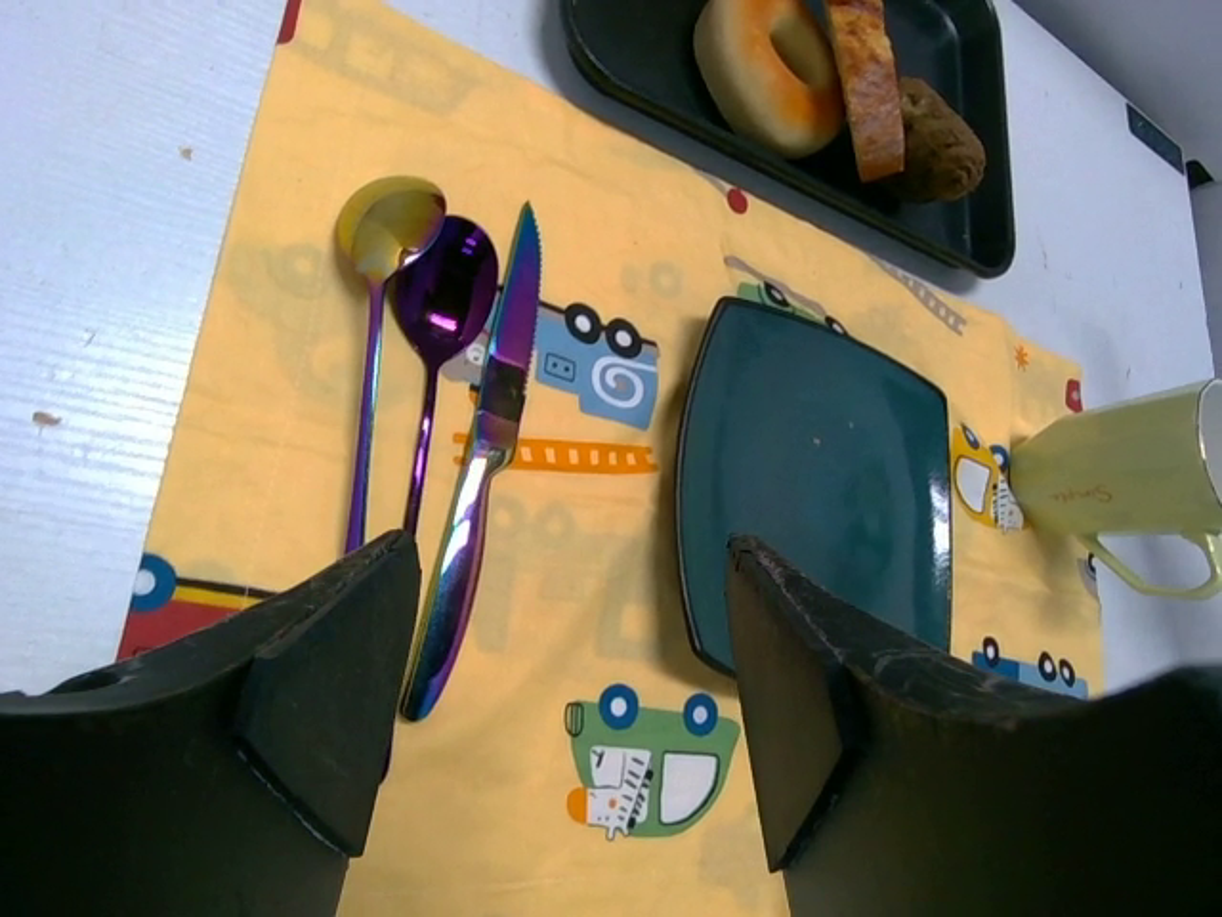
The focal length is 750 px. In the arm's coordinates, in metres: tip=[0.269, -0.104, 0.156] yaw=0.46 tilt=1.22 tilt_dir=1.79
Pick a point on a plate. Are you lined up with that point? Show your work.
Plate: at (812, 438)
Spot straight below the gripper: (368, 598)
Offset right in the image ~ 0.210 m
Offset up in the image ~ 0.089 m
Image right, in the arm's axes = (cos(yaw), sin(yaw)) = (cos(0.46), sin(0.46)) = (0.896, 0.444)
Image up, in the arm's axes = (-sin(yaw), cos(yaw)) = (-0.444, 0.896)
Move = offset right * image right + offset up * image up = 0.210 * (0.896, 0.444) + 0.089 * (-0.444, 0.896) = (0.149, 0.173) m
Target = tip + move = (0.269, -0.104) + (0.149, 0.173) = (0.418, 0.069) m
Distance to move = sqrt(0.149**2 + 0.173**2) = 0.228 m
Lined up (within 0.02 m)? 0.228 >= 0.02, so no
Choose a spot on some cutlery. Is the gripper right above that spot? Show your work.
Cutlery: at (392, 218)
Spot straight below the gripper: (368, 598)
Offset right in the image ~ -0.009 m (as if seen from straight overhead; perspective puts the point's pixel right of the landing spot)
Offset up in the image ~ 0.136 m
Image right, in the arm's axes = (cos(yaw), sin(yaw)) = (cos(0.46), sin(0.46)) = (0.896, 0.444)
Image up, in the arm's axes = (-sin(yaw), cos(yaw)) = (-0.444, 0.896)
Move = offset right * image right + offset up * image up = -0.009 * (0.896, 0.444) + 0.136 * (-0.444, 0.896) = (-0.068, 0.118) m
Target = tip + move = (0.269, -0.104) + (-0.068, 0.118) = (0.201, 0.014) m
Distance to move = sqrt((-0.068)**2 + 0.118**2) = 0.136 m
Lined up (within 0.02 m)? 0.136 >= 0.02, so no
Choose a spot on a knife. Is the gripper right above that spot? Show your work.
Knife: at (506, 367)
Spot straight below the gripper: (368, 598)
Offset right in the image ~ 0.047 m
Offset up in the image ~ 0.095 m
Image right, in the arm's axes = (cos(yaw), sin(yaw)) = (cos(0.46), sin(0.46)) = (0.896, 0.444)
Image up, in the arm's axes = (-sin(yaw), cos(yaw)) = (-0.444, 0.896)
Move = offset right * image right + offset up * image up = 0.047 * (0.896, 0.444) + 0.095 * (-0.444, 0.896) = (0.000, 0.106) m
Target = tip + move = (0.269, -0.104) + (0.000, 0.106) = (0.269, 0.002) m
Distance to move = sqrt(0.000**2 + 0.106**2) = 0.106 m
Lined up (within 0.02 m)? 0.106 >= 0.02, so no
